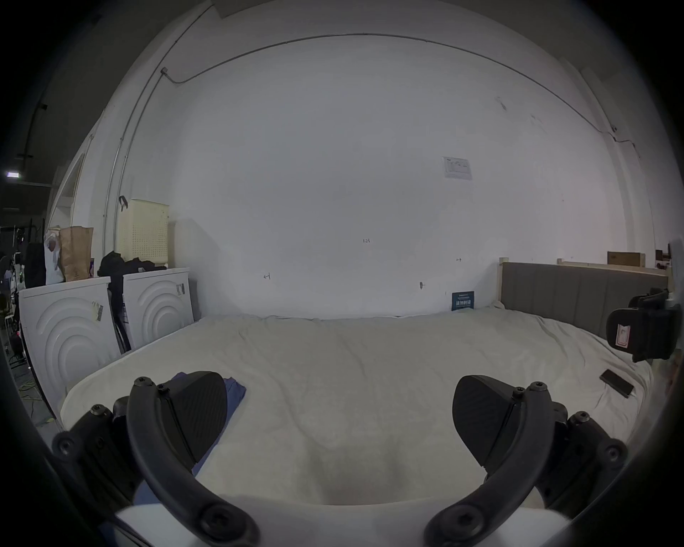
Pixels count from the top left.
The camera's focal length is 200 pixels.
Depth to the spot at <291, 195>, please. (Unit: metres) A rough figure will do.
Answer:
I'd say 1.21 m.
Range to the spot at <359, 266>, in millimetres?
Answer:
1216 mm from the camera.
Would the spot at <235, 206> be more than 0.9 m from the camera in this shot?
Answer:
Yep.
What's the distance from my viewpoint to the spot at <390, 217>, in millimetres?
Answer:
Estimated at 1185 mm.
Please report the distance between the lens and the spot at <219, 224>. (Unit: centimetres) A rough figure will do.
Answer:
125 cm or so.
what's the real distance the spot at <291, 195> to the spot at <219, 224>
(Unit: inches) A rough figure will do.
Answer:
Looks like 23 in.
